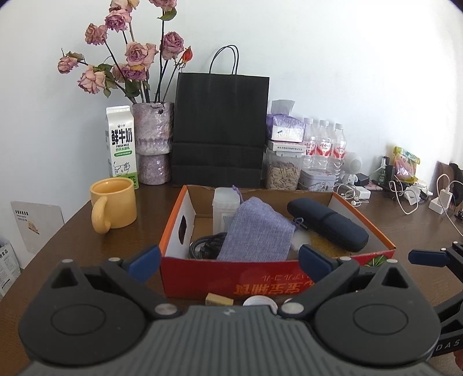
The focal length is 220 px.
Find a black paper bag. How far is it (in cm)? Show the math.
Pixel: (220, 111)
Edge pixels: (174, 117), (265, 123)
Size in pixels = sqrt((265 - 174)^2 + (123 - 117)^2) = 91 px
Actual size ≈ 24.9 cm
Distance from the camera = focal length * actual size / size in pixels = 220 * 24.9 / 91 = 60.2 cm
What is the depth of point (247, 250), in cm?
28.4
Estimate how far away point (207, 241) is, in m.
0.33
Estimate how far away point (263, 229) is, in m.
0.29
